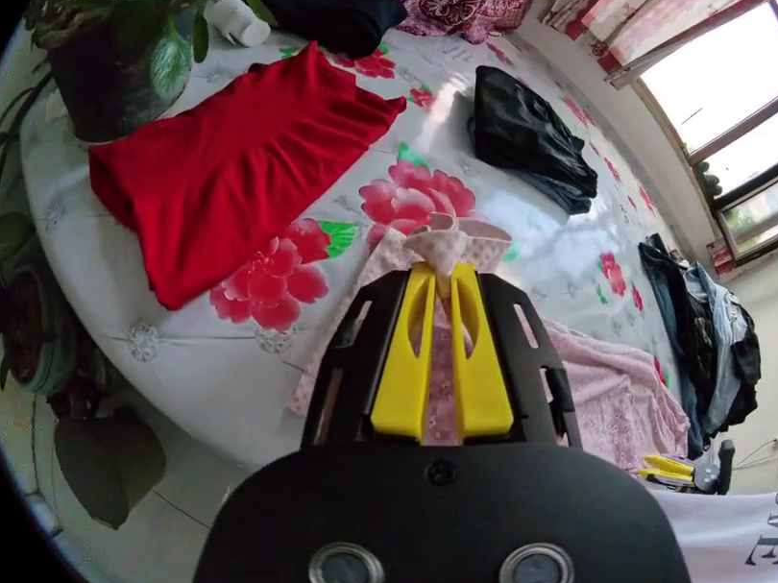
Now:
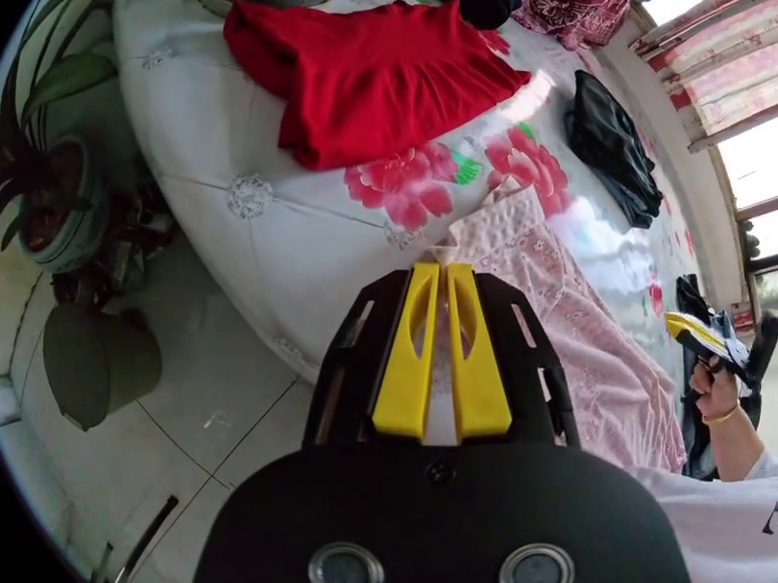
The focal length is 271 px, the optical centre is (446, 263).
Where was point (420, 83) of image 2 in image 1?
[270, 163]
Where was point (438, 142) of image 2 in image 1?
[304, 219]
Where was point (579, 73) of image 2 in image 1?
[480, 70]
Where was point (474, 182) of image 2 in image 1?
[350, 249]
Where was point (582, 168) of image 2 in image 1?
[495, 175]
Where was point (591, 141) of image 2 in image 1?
[497, 144]
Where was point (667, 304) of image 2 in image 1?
[630, 277]
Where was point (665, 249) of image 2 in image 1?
[618, 219]
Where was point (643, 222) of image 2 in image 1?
[581, 207]
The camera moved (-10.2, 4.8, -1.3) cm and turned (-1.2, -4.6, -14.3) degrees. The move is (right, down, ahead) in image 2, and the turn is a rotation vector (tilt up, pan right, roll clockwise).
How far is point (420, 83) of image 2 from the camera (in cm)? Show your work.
Same point in image 1: (270, 163)
Lens distortion: too large to triangulate
Depth ≈ 25.8 cm
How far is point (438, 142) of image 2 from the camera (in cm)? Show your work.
Same point in image 1: (304, 219)
Lens distortion: too large to triangulate
Depth ≈ 28.1 cm
